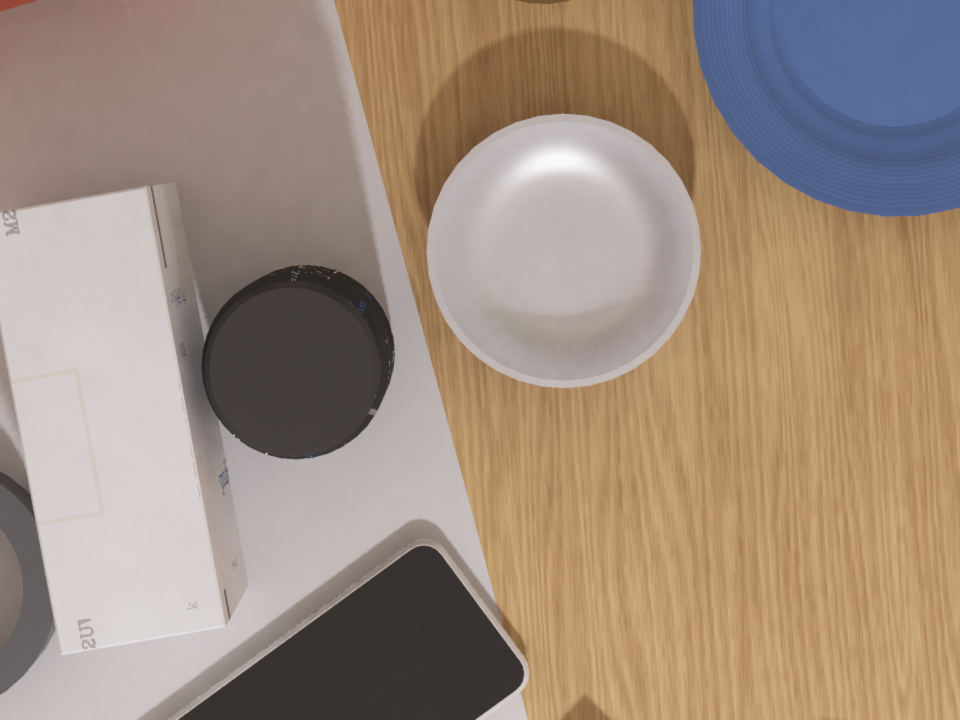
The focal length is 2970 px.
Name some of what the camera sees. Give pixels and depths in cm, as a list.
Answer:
- box (117, 419): 110.2 cm

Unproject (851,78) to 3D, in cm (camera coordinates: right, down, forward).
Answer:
(14.9, -11.3, 119.4)

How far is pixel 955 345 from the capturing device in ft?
3.955

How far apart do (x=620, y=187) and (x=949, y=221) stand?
0.440ft

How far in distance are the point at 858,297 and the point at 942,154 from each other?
67mm

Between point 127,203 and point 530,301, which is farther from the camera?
point 530,301

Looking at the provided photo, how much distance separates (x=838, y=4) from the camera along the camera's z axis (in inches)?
46.91

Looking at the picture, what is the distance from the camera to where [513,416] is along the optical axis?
3.964 ft

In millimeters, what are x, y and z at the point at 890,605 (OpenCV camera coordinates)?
(167, 100, 1213)

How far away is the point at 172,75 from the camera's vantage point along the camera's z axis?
3.932 feet

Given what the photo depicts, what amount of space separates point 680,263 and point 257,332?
0.599ft

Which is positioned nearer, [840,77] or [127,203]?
[127,203]

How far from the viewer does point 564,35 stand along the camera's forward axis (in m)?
1.197

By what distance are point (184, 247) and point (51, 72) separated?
8.9 cm

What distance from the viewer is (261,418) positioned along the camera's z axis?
1.112m

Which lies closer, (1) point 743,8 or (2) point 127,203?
(2) point 127,203

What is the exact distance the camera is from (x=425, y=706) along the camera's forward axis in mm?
1208

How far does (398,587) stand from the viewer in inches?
47.44
